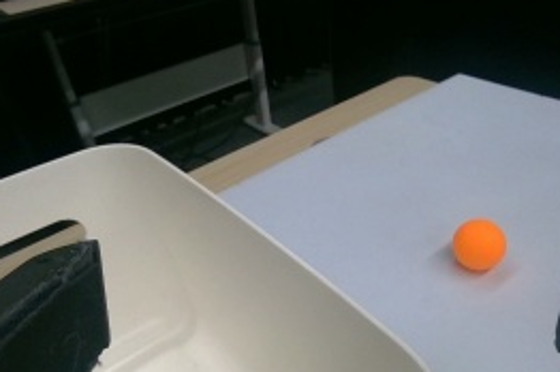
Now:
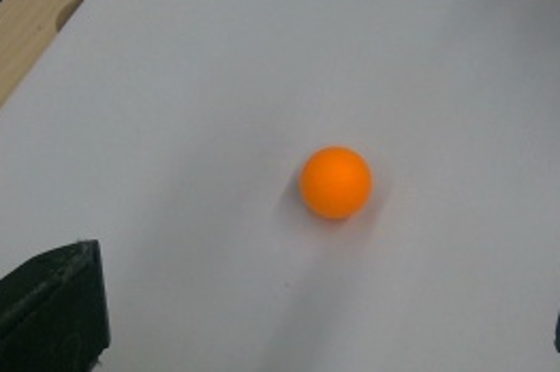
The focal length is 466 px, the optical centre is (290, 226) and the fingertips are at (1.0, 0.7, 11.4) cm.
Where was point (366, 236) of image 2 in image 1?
[496, 288]
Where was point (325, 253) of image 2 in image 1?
[461, 293]
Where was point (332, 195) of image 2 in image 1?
[475, 248]
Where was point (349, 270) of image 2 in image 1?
[475, 308]
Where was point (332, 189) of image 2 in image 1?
[476, 243]
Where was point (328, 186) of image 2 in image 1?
[474, 240]
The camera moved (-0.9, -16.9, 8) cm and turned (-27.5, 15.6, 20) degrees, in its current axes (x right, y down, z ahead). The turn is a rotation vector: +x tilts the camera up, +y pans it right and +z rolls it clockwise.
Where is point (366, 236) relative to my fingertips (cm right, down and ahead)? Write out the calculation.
Match in image 1: (496, 288)
Lens distortion: small
Corrected for the turn = (496, 288) rotated by (27.5, -15.6, -20) degrees = (337, 10)
Parallax in y = 10 - 236 = -226 px
Pixels from centre = 10 - 226 = -216 px
Depth = (focal length * move down - pixels from centre * move ahead) / parallax = (466 * (-16.9) - (-216) * 8) / (-226) = (-7875.4 - (-1728)) / (-226) = -6147.4 / (-226) = 27.2 cm
Right of the camera = (x - centre x) * depth / focal length = (366 - 290) * 27.2 / 466 = 4.4 cm
Down from the camera = (y - centre y) * depth / focal length = (236 - 226) * 27.2 / 466 = 0.6 cm
From the fingertips = (right, down, depth) - fingertips = (4.4, 0.6, 27.2) - (1.0, 0.7, 11.4) = (3.4, -0.1, 15.8) cm
Between the fingers? no
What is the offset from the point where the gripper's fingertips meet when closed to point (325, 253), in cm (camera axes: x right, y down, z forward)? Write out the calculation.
Match in image 1: (461, 293)
Lens distortion: small
Corrected for the turn = (461, 293) rotated by (27.5, -15.6, -20) degrees = (307, 26)
Parallax in y = 26 - 253 = -227 px
Pixels from centre = 26 - 226 = -200 px
Depth = (focal length * move down - pixels from centre * move ahead) / parallax = (466 * (-16.9) - (-200) * 8) / (-227) = (-7875.4 - (-1600)) / (-227) = -6275.4 / (-227) = 27.6 cm
Right of the camera = (x - centre x) * depth / focal length = (325 - 290) * 27.6 / 466 = 2.1 cm
Down from the camera = (y - centre y) * depth / focal length = (253 - 226) * 27.6 / 466 = 1.6 cm
From the fingertips = (right, down, depth) - fingertips = (2.1, 1.6, 27.6) - (1.0, 0.7, 11.4) = (1.1, 0.9, 16.2) cm
Between the fingers? no
